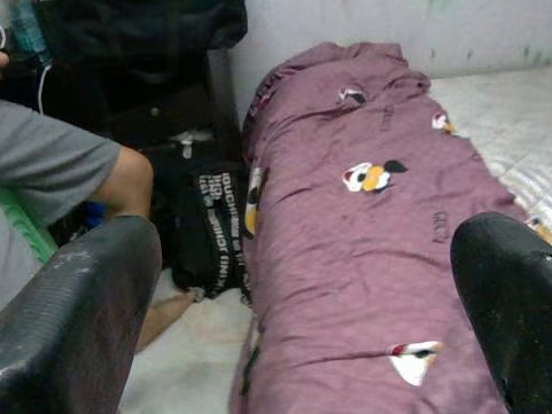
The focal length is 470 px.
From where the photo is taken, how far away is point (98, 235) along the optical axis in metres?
0.09

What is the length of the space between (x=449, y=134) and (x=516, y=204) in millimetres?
321

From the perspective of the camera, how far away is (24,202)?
0.88 metres

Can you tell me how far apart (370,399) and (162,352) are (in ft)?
2.55

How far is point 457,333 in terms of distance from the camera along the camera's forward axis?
515mm

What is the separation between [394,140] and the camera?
42.13 inches

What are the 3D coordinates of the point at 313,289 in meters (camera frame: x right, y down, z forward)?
(0.055, 0.120, 0.679)

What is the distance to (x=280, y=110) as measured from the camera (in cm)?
126.7

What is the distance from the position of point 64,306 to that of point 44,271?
0.037ft

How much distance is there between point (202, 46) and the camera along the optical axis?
1115 mm

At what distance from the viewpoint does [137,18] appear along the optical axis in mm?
1078

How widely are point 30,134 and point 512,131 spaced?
1043 mm

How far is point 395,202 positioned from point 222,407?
0.56m

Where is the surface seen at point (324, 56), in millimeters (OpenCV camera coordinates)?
(146, -458, 1428)

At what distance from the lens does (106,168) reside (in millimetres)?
951

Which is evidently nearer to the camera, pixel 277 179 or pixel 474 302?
pixel 474 302

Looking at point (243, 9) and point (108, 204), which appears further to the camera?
point (243, 9)

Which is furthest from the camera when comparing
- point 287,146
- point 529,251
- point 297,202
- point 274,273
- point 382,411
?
point 287,146

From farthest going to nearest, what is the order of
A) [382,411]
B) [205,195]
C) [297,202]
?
[205,195] > [297,202] > [382,411]

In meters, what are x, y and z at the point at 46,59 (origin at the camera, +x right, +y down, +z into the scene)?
(-0.593, -0.382, 1.210)

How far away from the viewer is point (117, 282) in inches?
3.09

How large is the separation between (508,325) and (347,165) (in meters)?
0.93
